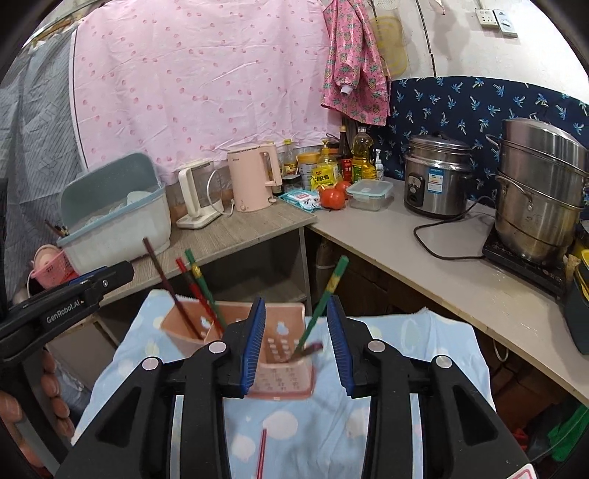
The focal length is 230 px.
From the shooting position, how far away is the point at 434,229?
60.0 cm

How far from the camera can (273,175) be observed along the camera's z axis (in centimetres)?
76.8

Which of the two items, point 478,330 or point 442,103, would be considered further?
point 442,103

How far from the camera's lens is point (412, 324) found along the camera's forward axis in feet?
1.129

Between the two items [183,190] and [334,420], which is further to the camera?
[183,190]

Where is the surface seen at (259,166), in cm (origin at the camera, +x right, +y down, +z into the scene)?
(-12.7, -28.2, 75.4)

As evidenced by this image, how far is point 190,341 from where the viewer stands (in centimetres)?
22.8

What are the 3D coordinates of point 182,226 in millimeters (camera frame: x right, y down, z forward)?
(-411, -78, 751)

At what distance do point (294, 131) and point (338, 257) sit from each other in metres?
0.620

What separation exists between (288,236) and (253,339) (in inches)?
29.96

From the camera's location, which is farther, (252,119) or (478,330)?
(252,119)

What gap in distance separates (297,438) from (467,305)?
0.377 meters

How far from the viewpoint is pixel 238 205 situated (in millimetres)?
822

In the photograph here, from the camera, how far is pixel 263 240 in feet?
2.108

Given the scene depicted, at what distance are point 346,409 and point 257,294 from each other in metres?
0.726

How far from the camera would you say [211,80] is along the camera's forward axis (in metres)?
0.668

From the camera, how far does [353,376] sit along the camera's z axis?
0.216 feet

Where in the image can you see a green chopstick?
[324, 298]
